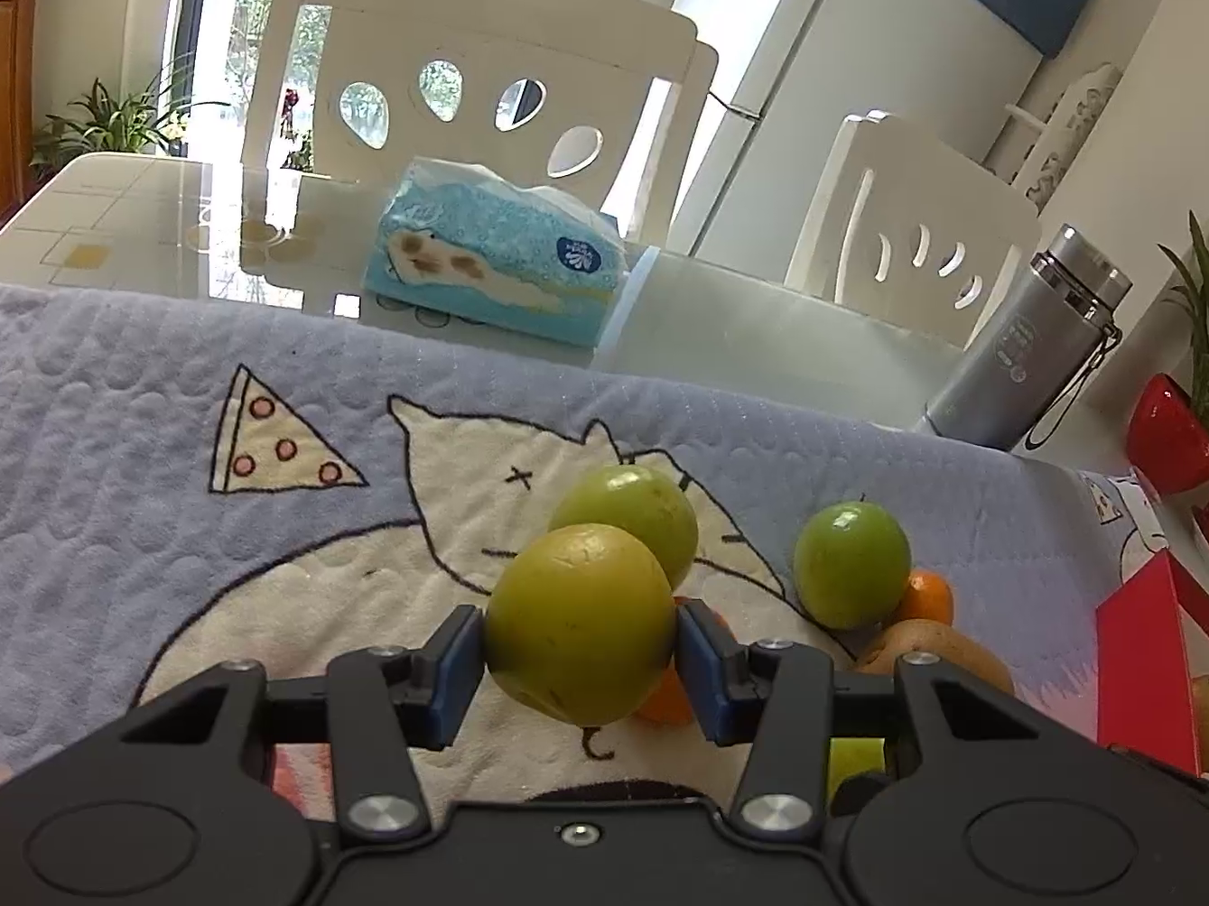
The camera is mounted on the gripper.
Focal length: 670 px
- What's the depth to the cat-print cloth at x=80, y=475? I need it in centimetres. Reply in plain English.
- The z-distance from the camera to the cat-print cloth at x=80, y=475 is 17.7 centimetres.
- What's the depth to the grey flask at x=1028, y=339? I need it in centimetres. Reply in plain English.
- The z-distance from the camera to the grey flask at x=1028, y=339 is 38.7 centimetres.
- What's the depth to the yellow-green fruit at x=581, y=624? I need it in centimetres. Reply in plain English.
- The z-distance from the camera to the yellow-green fruit at x=581, y=624 is 12.5 centimetres.
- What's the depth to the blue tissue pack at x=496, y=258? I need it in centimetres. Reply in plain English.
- The z-distance from the camera to the blue tissue pack at x=496, y=258 is 32.7 centimetres.
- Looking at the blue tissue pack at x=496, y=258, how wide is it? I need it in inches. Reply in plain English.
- The real width of the blue tissue pack at x=496, y=258 is roughly 2.9 inches.
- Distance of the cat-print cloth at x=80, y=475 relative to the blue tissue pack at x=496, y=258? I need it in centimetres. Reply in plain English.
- As the crow flies, the blue tissue pack at x=496, y=258 to the cat-print cloth at x=80, y=475 is 22.0 centimetres.
